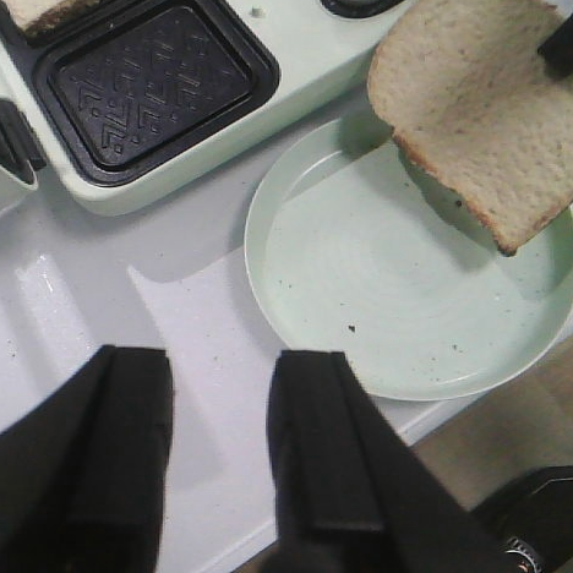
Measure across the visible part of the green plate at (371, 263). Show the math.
Real size ~ 18.2 cm
Edge pixels: (255, 195), (552, 342)
Apparent size = sqrt((552 - 255)**2 + (342 - 195)**2) = 331 px
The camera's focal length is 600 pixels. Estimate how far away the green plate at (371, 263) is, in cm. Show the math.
Distance = focal length * real size / apparent size = 600 * 18.2 / 331 = 33.0 cm
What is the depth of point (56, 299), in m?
0.386
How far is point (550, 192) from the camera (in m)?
0.309
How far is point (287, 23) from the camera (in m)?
0.377
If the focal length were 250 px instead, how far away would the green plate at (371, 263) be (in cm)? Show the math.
Distance = focal length * real size / apparent size = 250 * 18.2 / 331 = 13.7 cm
